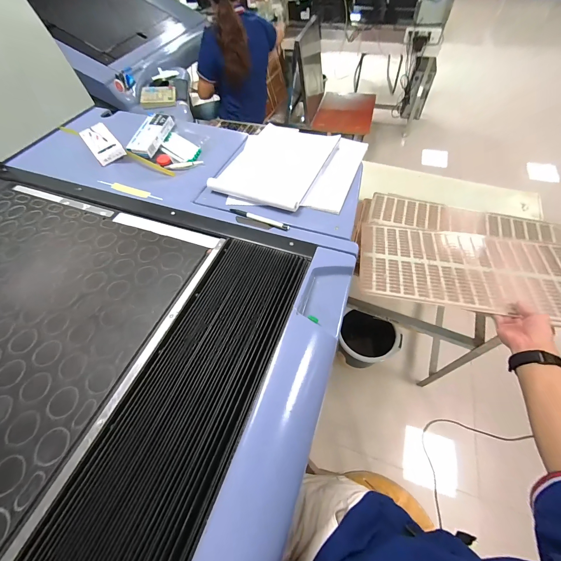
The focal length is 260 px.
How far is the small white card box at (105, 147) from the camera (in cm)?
72.0
